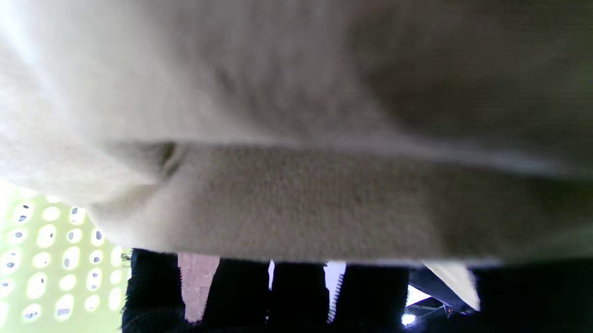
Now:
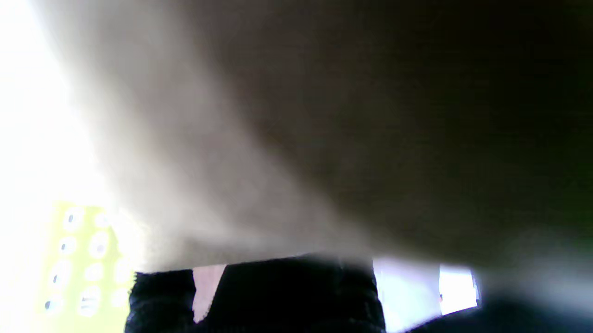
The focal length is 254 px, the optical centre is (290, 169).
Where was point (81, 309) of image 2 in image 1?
[58, 314]
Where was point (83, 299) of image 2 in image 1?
[59, 305]
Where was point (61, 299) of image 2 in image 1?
[39, 306]
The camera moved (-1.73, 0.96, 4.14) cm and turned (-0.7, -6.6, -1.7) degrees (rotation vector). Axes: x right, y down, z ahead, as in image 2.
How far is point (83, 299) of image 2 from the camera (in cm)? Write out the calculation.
Same point in image 1: (59, 305)
Lens distortion: small
Without the rotation = (59, 305) rotated by (0.7, 6.6, 1.7) degrees = (105, 283)
Disparity in x = 105 - 83 = 22 px
Pixels from centre = 105 - 290 = -185 px
Depth = (focal length * move right - pixels from centre * move ahead) / disparity = (254 * (-1.73) - (-185) * 4.14) / 22 = (-439.42 - (-765.9)) / 22 = 326.48 / 22 = 14.8 cm
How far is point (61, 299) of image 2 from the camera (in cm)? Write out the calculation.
Same point in image 1: (39, 306)
Lens distortion: too large to triangulate
Depth by eye ~ 15.3 cm
